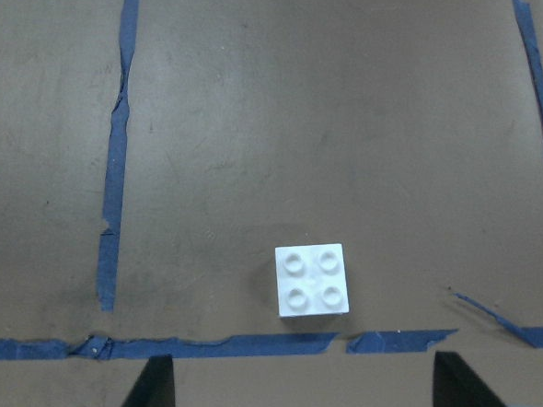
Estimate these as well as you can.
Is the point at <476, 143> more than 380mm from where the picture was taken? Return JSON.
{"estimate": false}
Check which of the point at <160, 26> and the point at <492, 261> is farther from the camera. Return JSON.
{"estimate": "point at <160, 26>"}
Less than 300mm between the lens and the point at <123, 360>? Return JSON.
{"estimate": true}
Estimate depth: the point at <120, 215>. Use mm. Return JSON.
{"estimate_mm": 225}
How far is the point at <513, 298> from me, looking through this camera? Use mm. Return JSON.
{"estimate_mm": 212}
